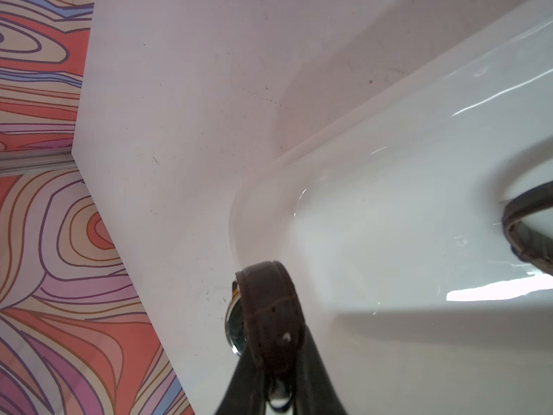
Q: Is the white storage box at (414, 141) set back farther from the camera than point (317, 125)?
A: No.
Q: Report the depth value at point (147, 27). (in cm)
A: The camera is 25.8 cm from point (147, 27).
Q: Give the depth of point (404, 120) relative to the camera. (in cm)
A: Looks like 13.7 cm.
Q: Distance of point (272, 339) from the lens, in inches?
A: About 2.8 in from the camera.
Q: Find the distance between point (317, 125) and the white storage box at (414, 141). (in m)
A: Close to 0.064 m.
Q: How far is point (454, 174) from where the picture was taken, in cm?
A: Roughly 13.0 cm.
